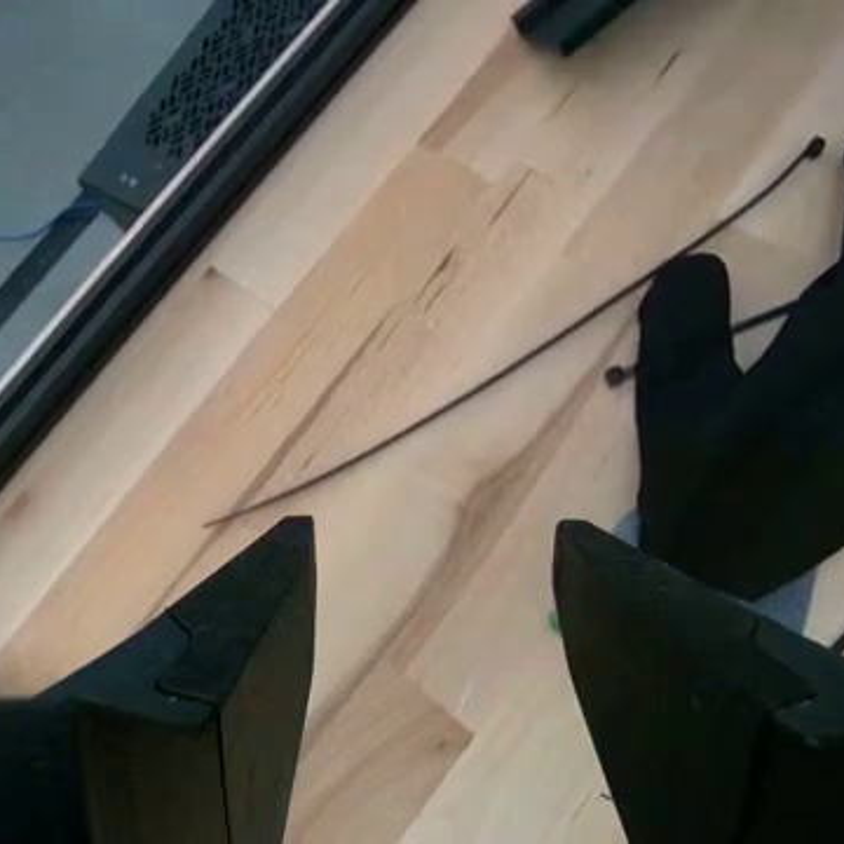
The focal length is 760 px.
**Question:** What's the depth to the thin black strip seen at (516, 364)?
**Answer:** 0.308 m

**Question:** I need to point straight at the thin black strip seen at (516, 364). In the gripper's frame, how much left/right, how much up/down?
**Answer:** 0.047 m right; 0.025 m down

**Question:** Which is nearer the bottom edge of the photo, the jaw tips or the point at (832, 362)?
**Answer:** the jaw tips

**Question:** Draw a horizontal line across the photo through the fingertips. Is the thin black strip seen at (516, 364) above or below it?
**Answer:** above

